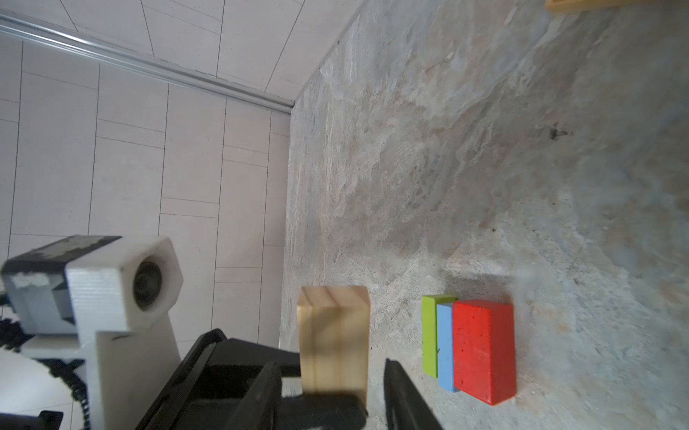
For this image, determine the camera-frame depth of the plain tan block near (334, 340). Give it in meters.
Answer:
about 0.100 meters
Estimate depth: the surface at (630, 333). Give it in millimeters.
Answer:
about 139 millimeters
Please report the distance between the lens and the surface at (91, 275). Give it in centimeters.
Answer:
about 8.2 centimeters
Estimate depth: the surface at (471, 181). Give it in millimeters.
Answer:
about 228 millimeters
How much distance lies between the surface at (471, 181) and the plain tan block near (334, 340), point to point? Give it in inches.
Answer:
about 7.3 inches
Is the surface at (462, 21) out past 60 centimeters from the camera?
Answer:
no
